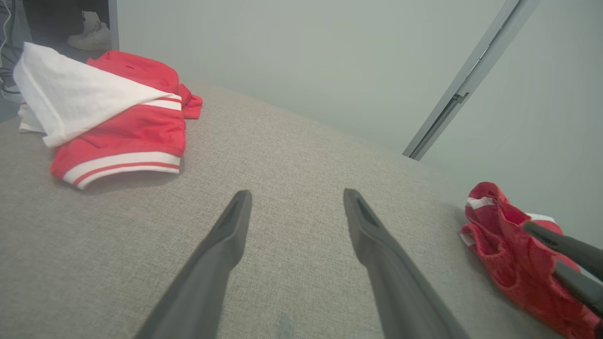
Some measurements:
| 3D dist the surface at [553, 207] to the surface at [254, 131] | 1.097 m |
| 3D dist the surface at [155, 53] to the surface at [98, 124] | 0.609 m |
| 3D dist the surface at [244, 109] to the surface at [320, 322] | 0.321 m |
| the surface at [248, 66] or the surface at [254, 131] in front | the surface at [254, 131] |
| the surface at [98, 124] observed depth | 0.193 m |
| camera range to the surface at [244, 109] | 0.375 m |
